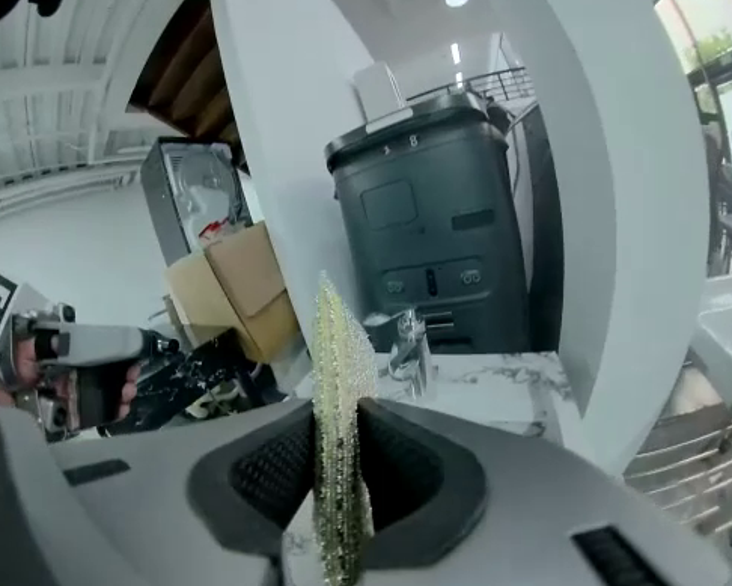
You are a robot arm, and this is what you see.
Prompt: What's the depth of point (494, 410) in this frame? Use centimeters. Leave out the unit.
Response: 31.7

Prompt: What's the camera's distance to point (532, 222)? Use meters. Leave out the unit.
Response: 0.818

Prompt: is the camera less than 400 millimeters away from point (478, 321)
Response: no

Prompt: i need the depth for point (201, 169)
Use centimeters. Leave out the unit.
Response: 124.9

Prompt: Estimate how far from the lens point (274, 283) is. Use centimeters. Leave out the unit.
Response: 80.9

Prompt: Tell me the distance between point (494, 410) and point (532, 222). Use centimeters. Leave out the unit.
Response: 84.4

